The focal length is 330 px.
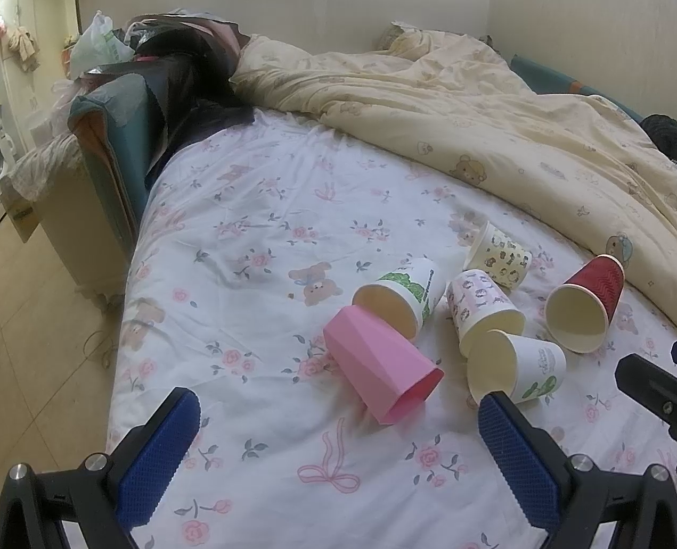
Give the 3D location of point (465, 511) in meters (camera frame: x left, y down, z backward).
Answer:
(-0.101, 0.184, -0.193)

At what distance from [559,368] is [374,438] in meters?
0.18

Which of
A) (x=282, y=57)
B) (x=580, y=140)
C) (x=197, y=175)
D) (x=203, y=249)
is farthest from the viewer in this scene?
(x=282, y=57)

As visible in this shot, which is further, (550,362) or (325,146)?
(325,146)

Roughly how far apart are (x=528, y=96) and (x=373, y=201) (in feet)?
2.59

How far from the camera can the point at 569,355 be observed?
30.1 centimetres

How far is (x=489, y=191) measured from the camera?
1.670 feet

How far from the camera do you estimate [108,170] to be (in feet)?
1.25

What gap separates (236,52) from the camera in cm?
93.1

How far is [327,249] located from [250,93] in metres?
0.72

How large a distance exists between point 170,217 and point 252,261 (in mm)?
152

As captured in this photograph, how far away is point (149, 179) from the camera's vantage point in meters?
0.48

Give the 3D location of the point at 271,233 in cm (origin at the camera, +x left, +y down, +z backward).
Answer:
(8.5, -5.3, -41.5)

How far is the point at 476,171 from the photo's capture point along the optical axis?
501 millimetres

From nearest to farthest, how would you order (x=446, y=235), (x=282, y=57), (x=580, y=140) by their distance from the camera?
(x=446, y=235) < (x=580, y=140) < (x=282, y=57)

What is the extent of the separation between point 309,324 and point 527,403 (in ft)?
0.77

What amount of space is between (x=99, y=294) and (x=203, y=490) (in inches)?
36.50

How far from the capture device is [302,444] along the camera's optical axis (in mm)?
233

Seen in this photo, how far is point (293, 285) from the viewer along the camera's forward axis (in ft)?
1.18

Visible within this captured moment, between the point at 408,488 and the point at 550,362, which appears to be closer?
the point at 408,488

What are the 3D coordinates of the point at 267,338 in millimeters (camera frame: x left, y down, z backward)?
(69, 61, -308)

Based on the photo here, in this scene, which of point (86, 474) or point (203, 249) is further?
point (203, 249)

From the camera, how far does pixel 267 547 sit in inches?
6.52
